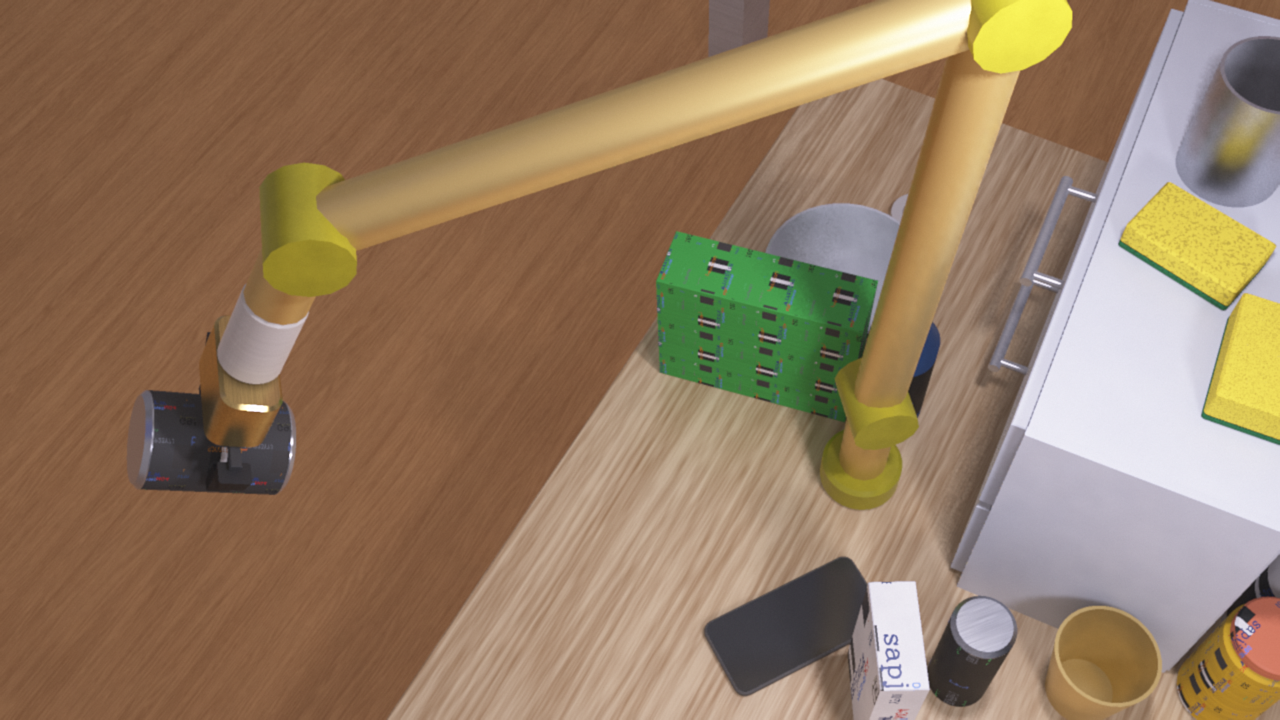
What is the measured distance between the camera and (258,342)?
868mm

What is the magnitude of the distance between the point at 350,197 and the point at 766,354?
21.19 inches

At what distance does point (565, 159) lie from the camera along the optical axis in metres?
0.776

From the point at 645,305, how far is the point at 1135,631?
4.626 ft

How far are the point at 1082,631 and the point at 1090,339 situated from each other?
0.279 m

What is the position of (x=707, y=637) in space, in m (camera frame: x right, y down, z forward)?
(0.061, 0.251, 1.168)

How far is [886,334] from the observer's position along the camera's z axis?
3.339 feet

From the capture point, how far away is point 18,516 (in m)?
2.203

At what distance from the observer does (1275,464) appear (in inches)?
36.58

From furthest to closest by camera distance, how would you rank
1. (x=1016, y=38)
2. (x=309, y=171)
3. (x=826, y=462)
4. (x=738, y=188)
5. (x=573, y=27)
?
(x=573, y=27) > (x=738, y=188) > (x=826, y=462) > (x=309, y=171) > (x=1016, y=38)

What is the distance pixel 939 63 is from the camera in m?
2.693

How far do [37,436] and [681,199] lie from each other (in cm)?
125.7

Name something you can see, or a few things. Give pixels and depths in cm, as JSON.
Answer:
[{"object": "can", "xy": [971, 650], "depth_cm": 102.5}]

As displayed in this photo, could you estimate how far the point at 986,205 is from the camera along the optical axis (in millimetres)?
1430

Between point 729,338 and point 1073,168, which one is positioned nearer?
point 729,338

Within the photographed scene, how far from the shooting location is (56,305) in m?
2.438

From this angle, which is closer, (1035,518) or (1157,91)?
(1035,518)

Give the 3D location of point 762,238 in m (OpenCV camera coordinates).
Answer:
(0.135, -0.134, 1.417)
